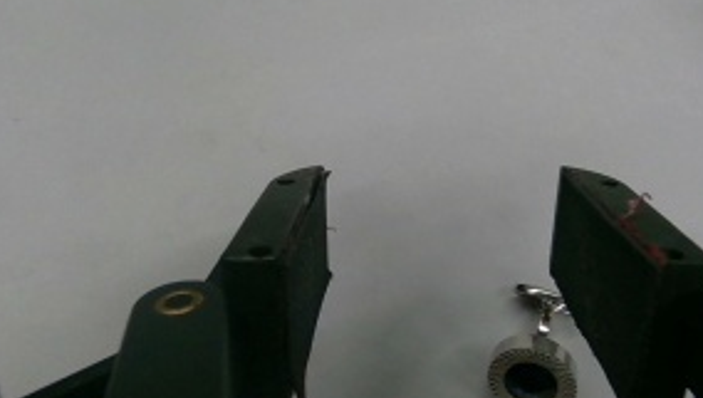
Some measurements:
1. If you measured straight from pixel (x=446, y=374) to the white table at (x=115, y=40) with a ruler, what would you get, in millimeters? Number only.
142
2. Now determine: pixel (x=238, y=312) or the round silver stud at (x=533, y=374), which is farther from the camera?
round silver stud at (x=533, y=374)
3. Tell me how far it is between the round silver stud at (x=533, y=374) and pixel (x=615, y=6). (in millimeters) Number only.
125
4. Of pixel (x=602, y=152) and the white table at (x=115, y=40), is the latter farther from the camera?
Yes
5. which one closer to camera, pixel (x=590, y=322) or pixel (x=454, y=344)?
pixel (x=590, y=322)
